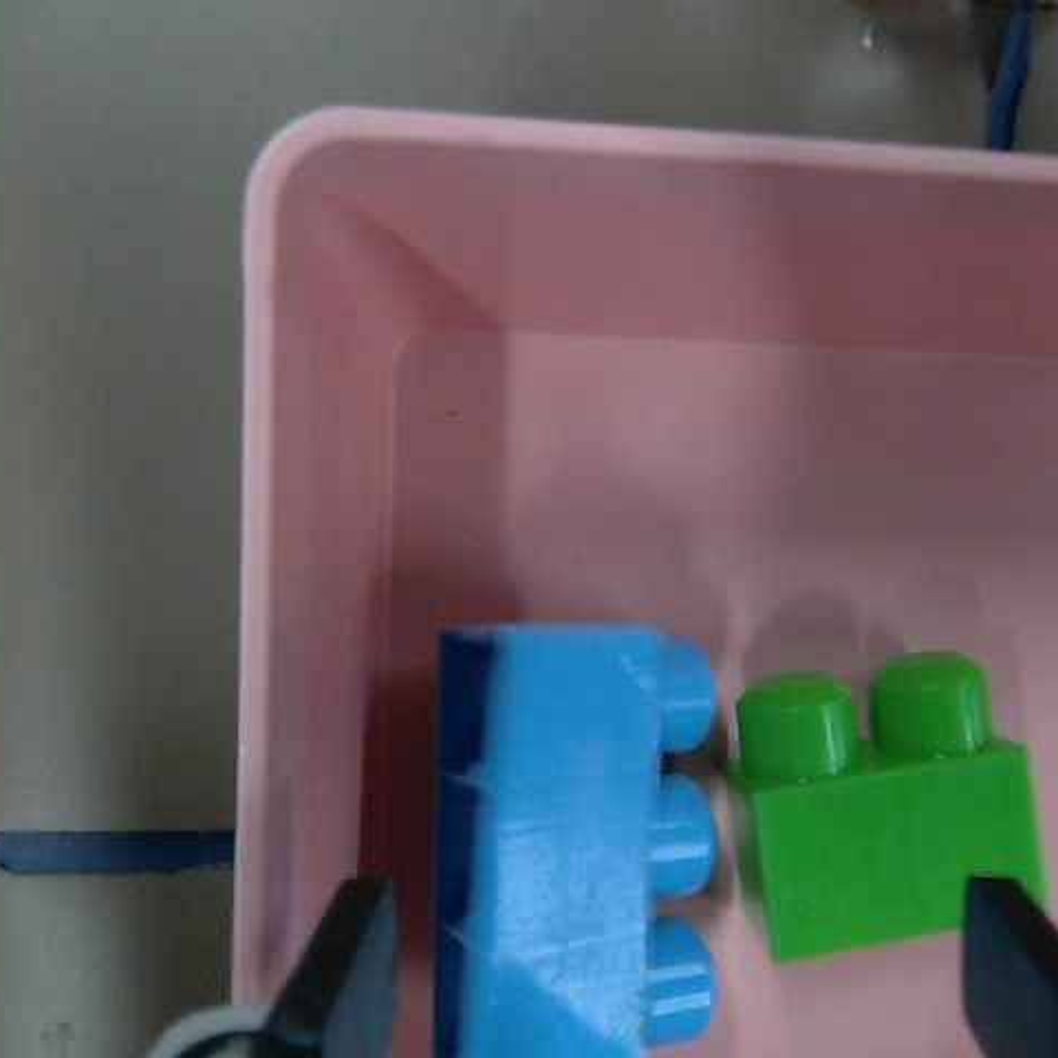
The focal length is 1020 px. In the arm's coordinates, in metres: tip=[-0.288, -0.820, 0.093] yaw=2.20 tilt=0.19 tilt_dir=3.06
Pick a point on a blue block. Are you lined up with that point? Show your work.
Blue block: at (567, 832)
Spot straight below the gripper: (647, 827)
Gap right in the picture ≈ -0.017 m
Gap up in the picture ≈ 0.001 m
Picture right, in the arm's axes = (cos(yaw), sin(yaw)) = (cos(2.20), sin(2.20)) = (-0.589, 0.808)
Picture up, in the arm's axes = (-sin(yaw), cos(yaw)) = (-0.808, -0.589)
Move = gap right · picture right + gap up · picture up = -0.017 · (-0.589, 0.808) + 0.001 · (-0.808, -0.589) = (0.009, -0.014) m
Target = tip + move = (-0.288, -0.820) + (0.009, -0.014) = (-0.279, -0.834) m
Distance to move = √(0.009² + (-0.014)²) = 0.017 m
Lined up (within 0.02 m)? 0.017 < 0.02, so yes
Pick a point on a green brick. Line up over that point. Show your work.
Green brick: at (860, 836)
Spot straight below the gripper: (647, 827)
Gap right in the picture ≈ 0.048 m
Gap up in the picture ≈ -0.007 m
Picture right, in the arm's axes = (cos(yaw), sin(yaw)) = (cos(2.20), sin(2.20)) = (-0.589, 0.808)
Picture up, in the arm's axes = (-sin(yaw), cos(yaw)) = (-0.808, -0.589)
Move = gap right · picture right + gap up · picture up = 0.048 · (-0.589, 0.808) + (-0.007) · (-0.808, -0.589) = (-0.023, 0.043) m
Target = tip + move = (-0.288, -0.820) + (-0.023, 0.043) = (-0.311, -0.777) m
Distance to move = √((-0.023)² + 0.043²) = 0.049 m
Lined up to begin with (within 0.02 m)? 0.049 ≥ 0.02, so no
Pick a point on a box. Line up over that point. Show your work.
Box: at (787, 402)
Spot straight below the gripper: (647, 827)
Gap right in the picture ≈ 0.043 m
Gap up in the picture ≈ 0.092 m
Picture right, in the arm's axes = (cos(yaw), sin(yaw)) = (cos(2.20), sin(2.20)) = (-0.589, 0.808)
Picture up, in the arm's axes = (-sin(yaw), cos(yaw)) = (-0.808, -0.589)
Move = gap right · picture right + gap up · picture up = 0.043 · (-0.589, 0.808) + 0.092 · (-0.808, -0.589) = (-0.100, -0.019) m
Target = tip + move = (-0.288, -0.820) + (-0.100, -0.019) = (-0.388, -0.839) m
Distance to move = √((-0.100)² + (-0.019)²) = 0.102 m
Lined up to begin with (within 0.02 m)? 0.102 ≥ 0.02, so no
